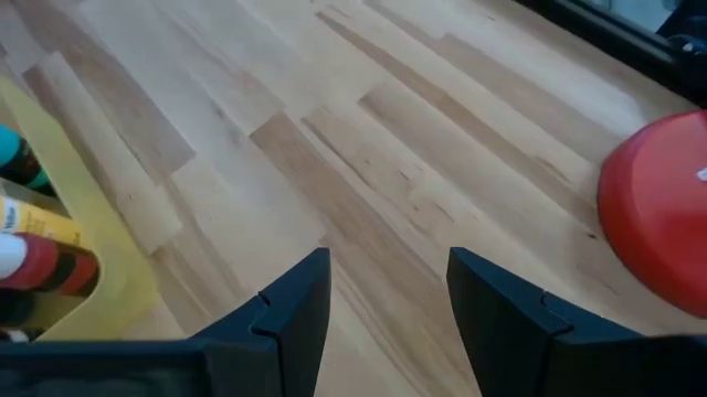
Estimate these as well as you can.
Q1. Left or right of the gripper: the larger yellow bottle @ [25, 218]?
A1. left

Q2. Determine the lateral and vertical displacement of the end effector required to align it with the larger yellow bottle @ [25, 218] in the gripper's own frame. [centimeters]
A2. left 23.1 cm, down 3.9 cm

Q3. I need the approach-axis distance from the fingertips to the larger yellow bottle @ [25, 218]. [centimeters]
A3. 11.7 cm

